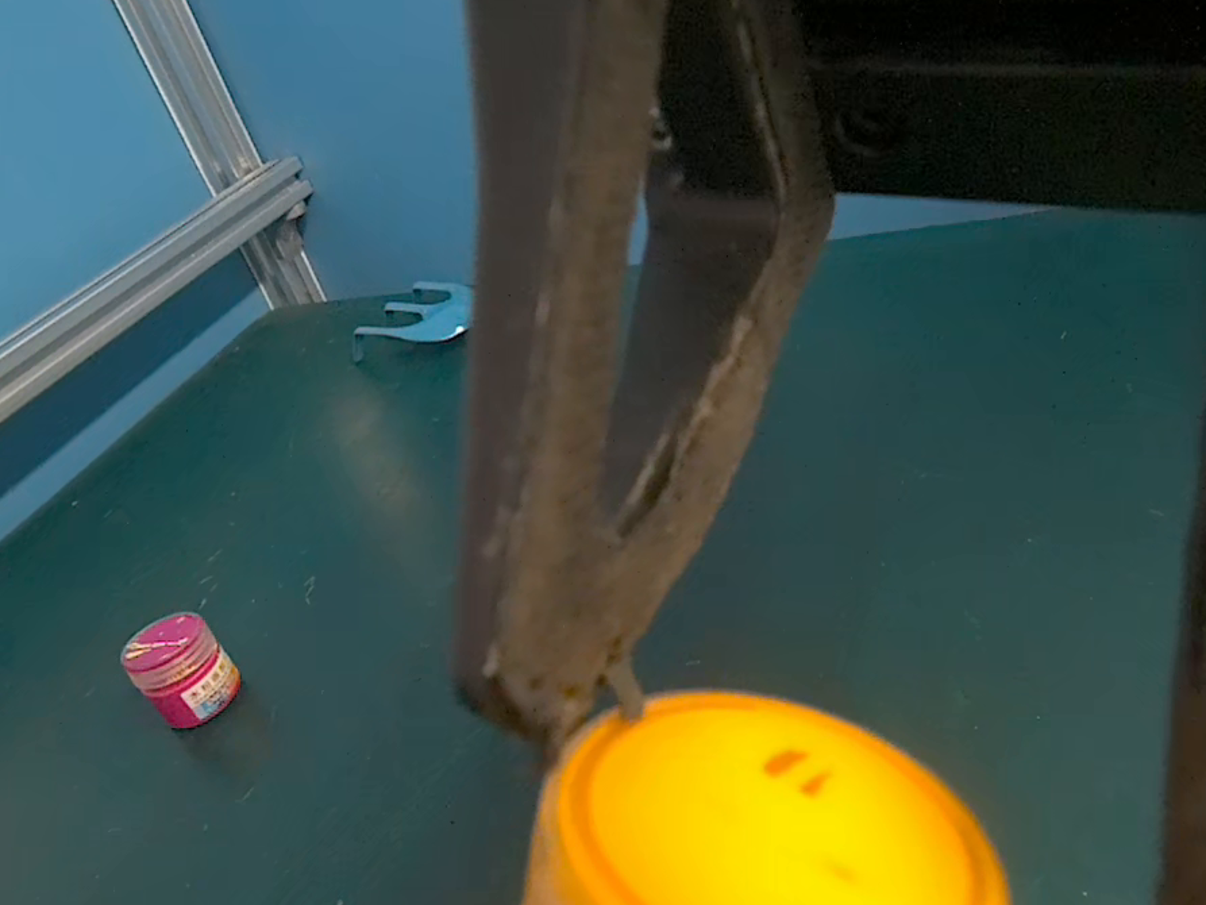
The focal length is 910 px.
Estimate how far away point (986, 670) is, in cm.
30.8
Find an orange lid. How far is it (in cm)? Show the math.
Location: (775, 842)
Edge pixels: (545, 834), (1008, 899)
Size in the image = √((1008 − 545)² + (899 − 834)²) = 468 px
Physical size ≈ 3.3 cm
Depth = focal length × physical size / size in the image = 910 × 3.3 / 468 = 6.4 cm
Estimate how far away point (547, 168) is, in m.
0.065
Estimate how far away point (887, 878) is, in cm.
6.3
